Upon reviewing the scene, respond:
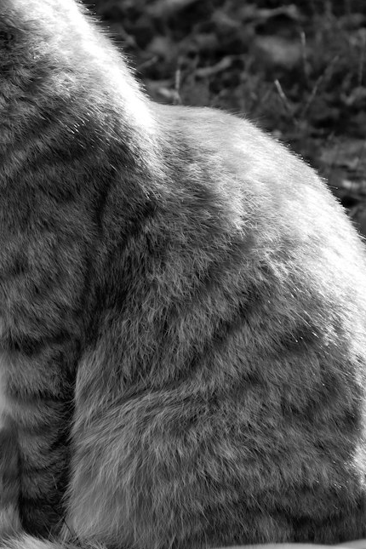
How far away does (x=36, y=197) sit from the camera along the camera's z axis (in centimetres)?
318

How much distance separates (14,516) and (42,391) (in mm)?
320

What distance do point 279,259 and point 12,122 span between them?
744 millimetres

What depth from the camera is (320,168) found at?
16.2 feet

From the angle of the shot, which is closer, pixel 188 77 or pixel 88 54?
pixel 88 54

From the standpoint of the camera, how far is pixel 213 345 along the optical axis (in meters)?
3.16

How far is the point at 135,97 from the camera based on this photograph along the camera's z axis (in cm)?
337

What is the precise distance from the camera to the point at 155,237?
3221 millimetres

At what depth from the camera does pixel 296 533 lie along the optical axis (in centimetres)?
309

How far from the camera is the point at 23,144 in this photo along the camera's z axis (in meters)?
3.20

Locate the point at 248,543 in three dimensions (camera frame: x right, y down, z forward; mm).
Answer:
(152, 632, 3076)

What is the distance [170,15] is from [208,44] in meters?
0.29

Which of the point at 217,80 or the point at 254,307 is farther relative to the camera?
the point at 217,80

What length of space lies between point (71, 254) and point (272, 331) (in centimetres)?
52

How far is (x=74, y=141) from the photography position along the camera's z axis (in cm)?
321

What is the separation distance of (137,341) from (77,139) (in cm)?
53

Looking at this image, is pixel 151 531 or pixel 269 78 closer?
pixel 151 531

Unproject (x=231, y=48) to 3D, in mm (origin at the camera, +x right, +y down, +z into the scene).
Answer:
(207, -976, 5588)

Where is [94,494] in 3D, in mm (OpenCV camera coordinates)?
(-217, 541, 3195)

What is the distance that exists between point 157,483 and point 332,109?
2.44 meters

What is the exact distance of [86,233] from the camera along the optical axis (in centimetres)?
319
